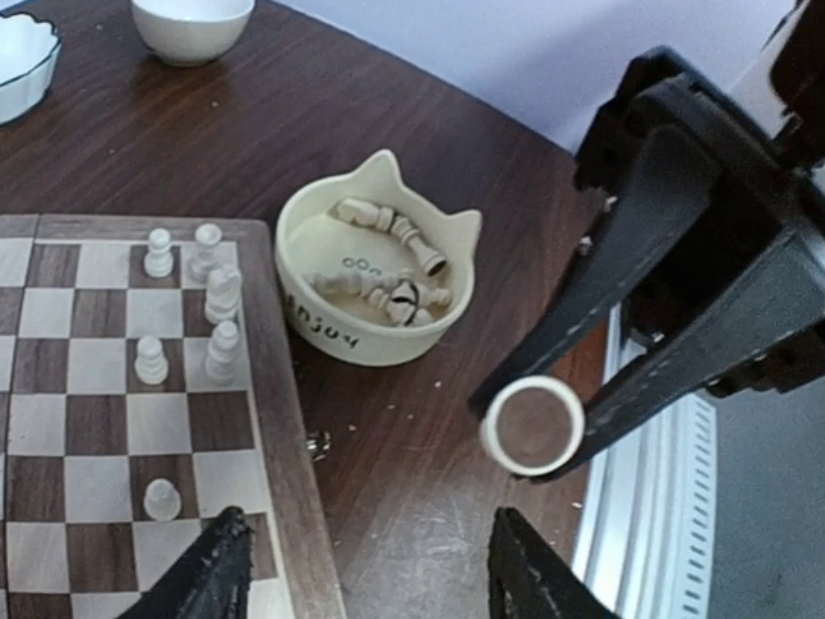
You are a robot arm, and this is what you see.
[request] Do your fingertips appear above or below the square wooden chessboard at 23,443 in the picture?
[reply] below
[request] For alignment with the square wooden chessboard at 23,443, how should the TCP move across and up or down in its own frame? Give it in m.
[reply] left 0.156 m, down 0.061 m
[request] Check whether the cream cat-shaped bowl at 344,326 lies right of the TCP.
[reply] no
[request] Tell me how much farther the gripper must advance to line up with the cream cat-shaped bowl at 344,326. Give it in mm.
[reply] 175 mm
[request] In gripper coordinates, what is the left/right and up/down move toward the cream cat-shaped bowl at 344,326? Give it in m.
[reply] left 0.015 m, down 0.055 m
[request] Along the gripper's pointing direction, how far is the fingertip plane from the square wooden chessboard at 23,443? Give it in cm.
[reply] 7.2 cm
